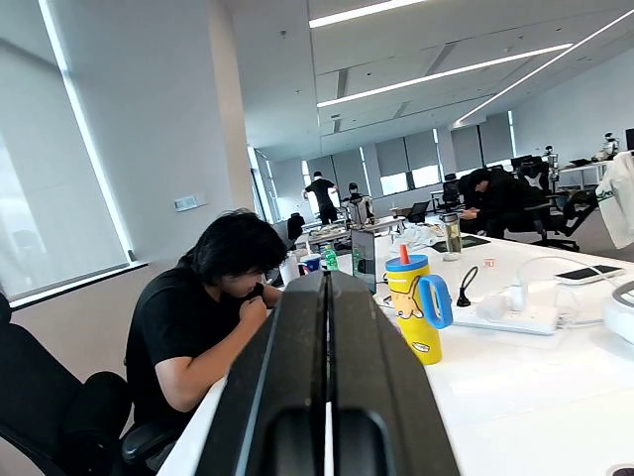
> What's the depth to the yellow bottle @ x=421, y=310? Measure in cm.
57.0
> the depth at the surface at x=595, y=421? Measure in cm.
38.0
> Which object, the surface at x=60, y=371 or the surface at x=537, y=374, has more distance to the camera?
surface at x=60, y=371
